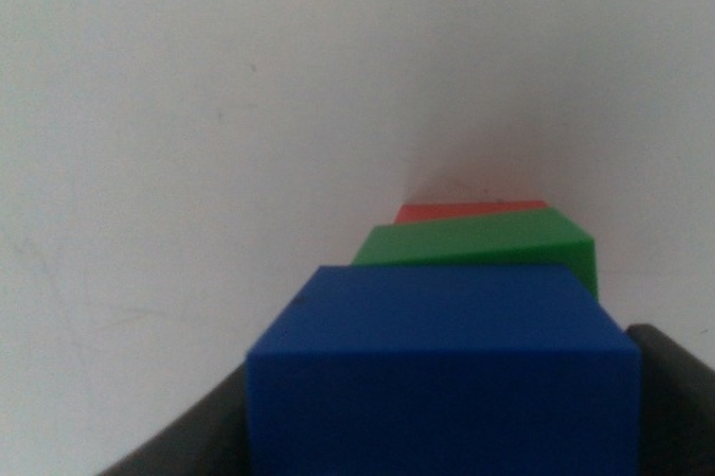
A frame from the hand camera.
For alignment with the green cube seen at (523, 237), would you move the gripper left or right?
It's right for the green cube seen at (523, 237).
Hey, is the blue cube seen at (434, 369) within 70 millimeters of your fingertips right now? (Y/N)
Y
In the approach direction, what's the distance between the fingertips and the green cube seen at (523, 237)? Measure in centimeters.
Approx. 4.0 centimeters.
